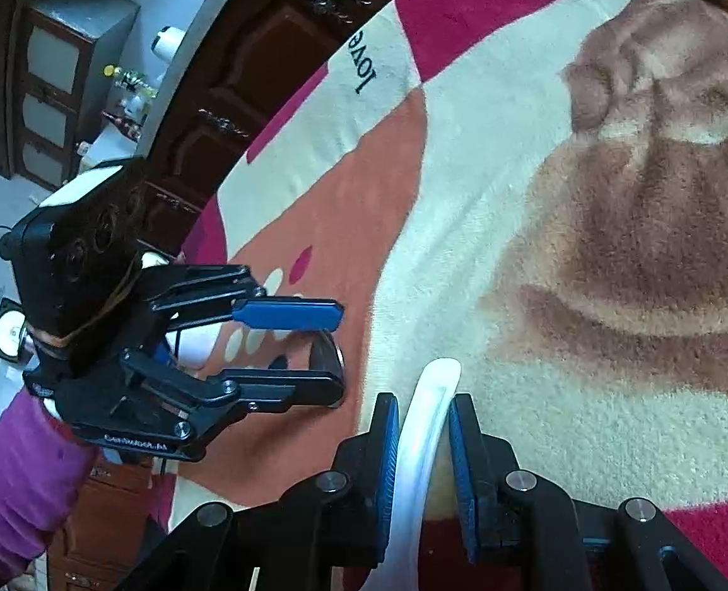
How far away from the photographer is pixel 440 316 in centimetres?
14.5

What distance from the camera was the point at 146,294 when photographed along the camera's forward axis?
7.60 inches

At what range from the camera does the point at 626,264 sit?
0.092 m

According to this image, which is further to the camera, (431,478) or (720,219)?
(431,478)

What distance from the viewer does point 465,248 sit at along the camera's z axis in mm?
149

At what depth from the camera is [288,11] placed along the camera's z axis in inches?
22.90

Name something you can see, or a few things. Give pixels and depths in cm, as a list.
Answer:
- white plastic spoon (422, 467): 10.9 cm

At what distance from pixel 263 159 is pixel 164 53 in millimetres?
800

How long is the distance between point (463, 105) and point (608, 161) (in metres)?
0.113

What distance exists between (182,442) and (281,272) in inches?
7.66

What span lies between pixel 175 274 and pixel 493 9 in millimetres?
255

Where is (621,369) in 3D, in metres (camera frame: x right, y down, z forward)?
(0.066, 0.019, 0.083)

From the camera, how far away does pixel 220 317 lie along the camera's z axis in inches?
8.21

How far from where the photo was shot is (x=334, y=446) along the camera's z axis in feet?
0.550

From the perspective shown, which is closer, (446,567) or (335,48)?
(446,567)

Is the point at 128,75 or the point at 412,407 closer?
the point at 412,407

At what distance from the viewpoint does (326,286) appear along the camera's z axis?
23.6 cm

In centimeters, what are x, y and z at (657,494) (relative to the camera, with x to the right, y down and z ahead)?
(6.6, 4.6, 6.2)
